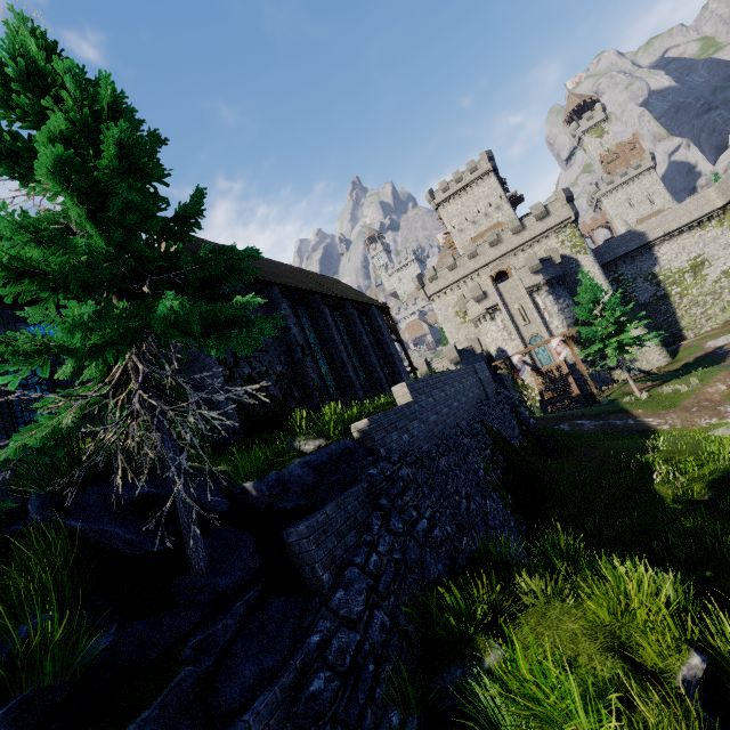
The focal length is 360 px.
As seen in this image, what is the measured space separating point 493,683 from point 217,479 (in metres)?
4.84

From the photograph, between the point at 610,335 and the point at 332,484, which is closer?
the point at 332,484

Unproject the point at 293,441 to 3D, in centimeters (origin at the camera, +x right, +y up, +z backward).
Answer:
(-172, -185, -879)

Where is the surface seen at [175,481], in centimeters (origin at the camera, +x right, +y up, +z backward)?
(-265, -163, -509)

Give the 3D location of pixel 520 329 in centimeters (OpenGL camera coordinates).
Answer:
(1874, 433, -4394)

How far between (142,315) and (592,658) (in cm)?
656

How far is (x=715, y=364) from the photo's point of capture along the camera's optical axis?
30969 millimetres

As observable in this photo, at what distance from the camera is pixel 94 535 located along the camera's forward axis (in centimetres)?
477

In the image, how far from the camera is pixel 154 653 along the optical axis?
405 cm

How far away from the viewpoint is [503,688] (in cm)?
414

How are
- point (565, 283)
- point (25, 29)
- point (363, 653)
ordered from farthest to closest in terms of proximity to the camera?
point (565, 283) > point (25, 29) > point (363, 653)

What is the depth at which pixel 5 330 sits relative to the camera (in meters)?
9.81

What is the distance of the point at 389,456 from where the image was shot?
827 centimetres

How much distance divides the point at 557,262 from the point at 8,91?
47.6 meters

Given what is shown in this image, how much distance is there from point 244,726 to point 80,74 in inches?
315

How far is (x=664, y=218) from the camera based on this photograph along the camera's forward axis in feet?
151

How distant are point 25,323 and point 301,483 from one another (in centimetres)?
992

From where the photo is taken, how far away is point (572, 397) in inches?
1257

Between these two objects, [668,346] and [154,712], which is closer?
[154,712]

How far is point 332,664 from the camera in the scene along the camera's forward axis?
457 centimetres

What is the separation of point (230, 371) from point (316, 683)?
354 inches

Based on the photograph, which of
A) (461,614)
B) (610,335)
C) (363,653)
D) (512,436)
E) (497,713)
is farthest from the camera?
(610,335)
